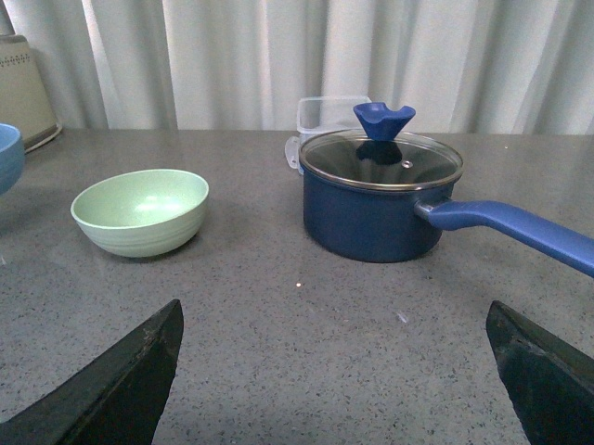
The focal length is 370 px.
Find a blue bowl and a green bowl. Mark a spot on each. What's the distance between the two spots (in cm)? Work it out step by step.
Blue bowl: pixel (11, 141), depth ≈ 40.8 cm
Green bowl: pixel (136, 213), depth ≈ 43.6 cm
Gap in the image plane ≈ 15.1 cm
Depth gap = 43.6 - 40.8 = 2.8 cm
Straight-line distance = sqrt(gap in the image plane^2 + depth gap^2) = sqrt(15.1^2 + 2.8^2) = 15.4 cm
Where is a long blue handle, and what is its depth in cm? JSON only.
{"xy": [563, 245], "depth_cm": 23.7}
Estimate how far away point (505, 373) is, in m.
0.091
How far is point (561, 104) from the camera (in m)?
0.765
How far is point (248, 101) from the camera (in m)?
0.778
